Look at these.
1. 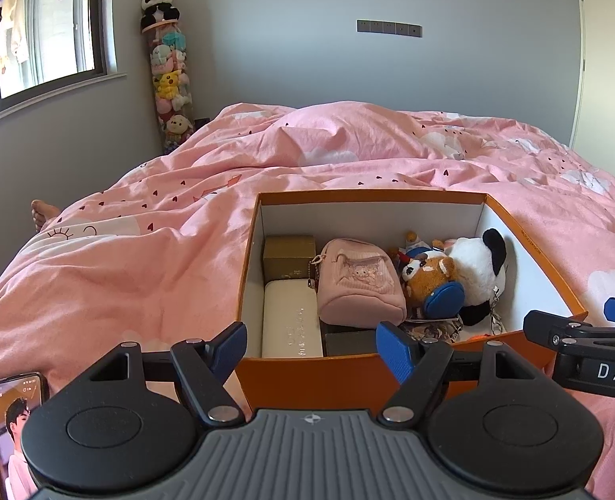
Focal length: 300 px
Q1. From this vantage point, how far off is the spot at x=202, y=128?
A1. About 35.0 inches.

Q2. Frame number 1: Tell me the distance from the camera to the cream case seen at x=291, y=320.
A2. That's 11.5 inches.

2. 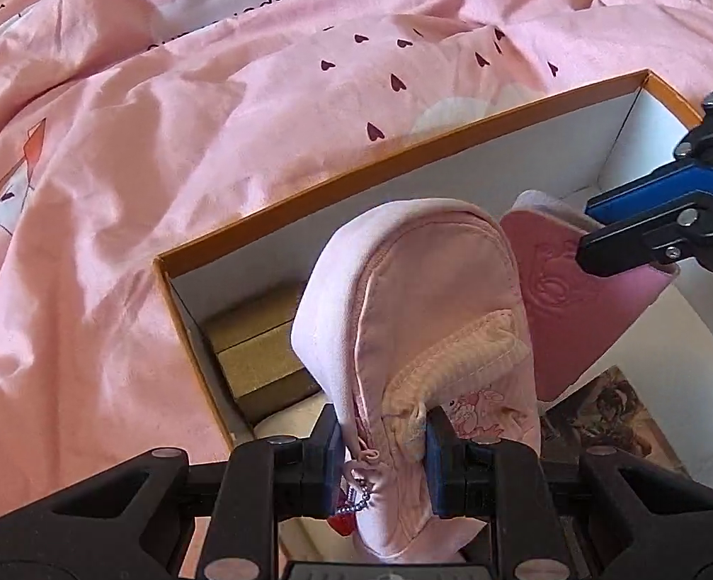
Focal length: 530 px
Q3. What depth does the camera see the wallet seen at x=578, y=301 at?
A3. Its depth is about 7.7 inches.

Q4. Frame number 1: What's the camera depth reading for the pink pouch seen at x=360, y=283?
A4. Roughly 11.2 inches.

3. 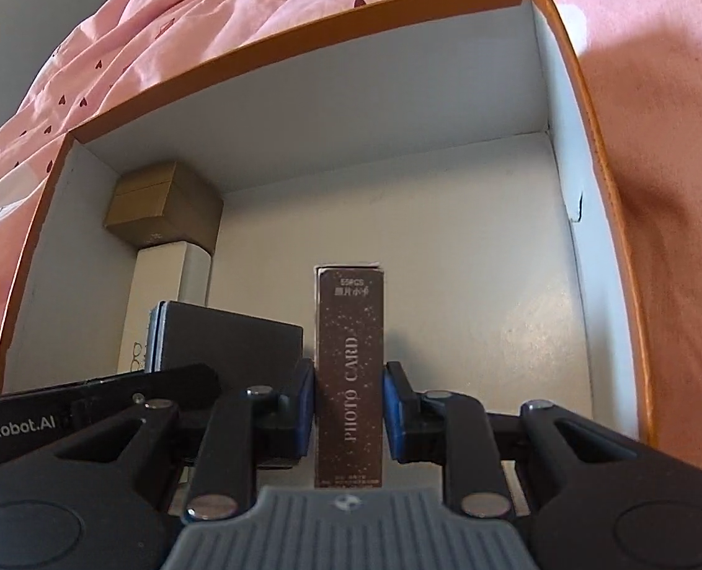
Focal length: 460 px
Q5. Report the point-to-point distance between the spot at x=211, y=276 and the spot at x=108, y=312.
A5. Around 3.1 inches, point to point.

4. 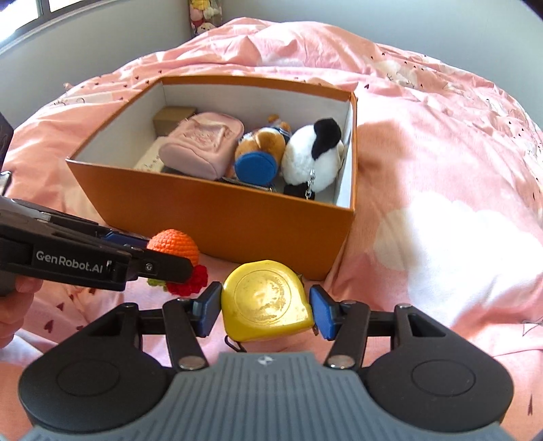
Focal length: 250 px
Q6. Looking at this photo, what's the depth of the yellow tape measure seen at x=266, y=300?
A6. It's about 5.2 inches away.

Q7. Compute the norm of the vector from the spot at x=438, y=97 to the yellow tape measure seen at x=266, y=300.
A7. It comes to 30.1 inches.

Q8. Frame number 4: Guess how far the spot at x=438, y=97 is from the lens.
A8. 21.2 inches.

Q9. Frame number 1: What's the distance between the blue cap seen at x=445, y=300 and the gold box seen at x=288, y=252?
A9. Straight line: 6.9 inches.

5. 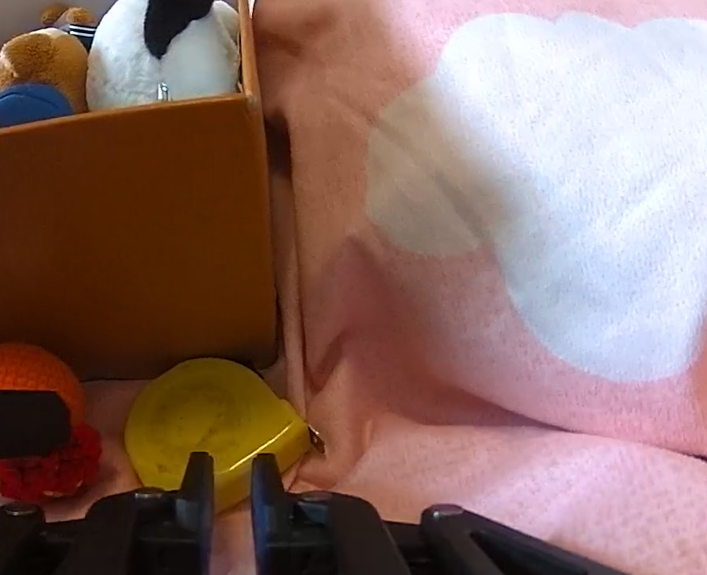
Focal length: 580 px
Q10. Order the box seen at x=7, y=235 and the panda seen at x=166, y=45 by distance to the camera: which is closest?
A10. The box is closer to the camera.

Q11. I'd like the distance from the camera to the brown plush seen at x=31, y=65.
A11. It's 8.4 inches away.

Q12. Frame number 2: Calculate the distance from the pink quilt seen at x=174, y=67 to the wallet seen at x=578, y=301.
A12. Looks like 15.8 inches.

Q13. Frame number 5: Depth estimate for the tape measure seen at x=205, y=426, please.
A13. Roughly 6.9 inches from the viewpoint.

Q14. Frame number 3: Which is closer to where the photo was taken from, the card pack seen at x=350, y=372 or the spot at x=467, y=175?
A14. The card pack seen at x=350, y=372 is closest.

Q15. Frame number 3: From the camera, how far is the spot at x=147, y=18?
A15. Its depth is about 19.0 inches.

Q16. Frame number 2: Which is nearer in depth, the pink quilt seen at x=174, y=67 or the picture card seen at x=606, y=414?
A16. The picture card is nearer.

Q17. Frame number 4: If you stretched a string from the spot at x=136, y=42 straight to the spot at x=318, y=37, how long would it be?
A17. Estimated: 57.4 inches.

